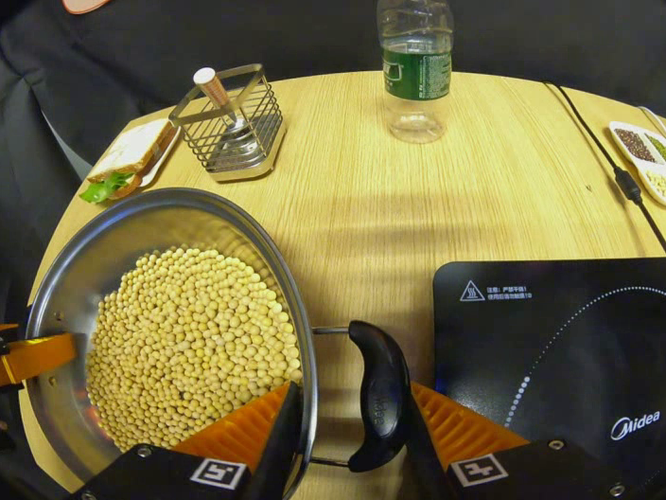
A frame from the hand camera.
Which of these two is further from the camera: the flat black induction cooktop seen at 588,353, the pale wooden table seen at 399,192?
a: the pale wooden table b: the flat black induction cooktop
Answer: a: the pale wooden table
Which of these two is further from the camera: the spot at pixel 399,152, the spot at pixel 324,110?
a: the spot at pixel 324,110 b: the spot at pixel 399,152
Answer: a: the spot at pixel 324,110
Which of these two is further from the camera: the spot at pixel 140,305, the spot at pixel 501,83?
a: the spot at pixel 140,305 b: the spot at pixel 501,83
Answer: b: the spot at pixel 501,83
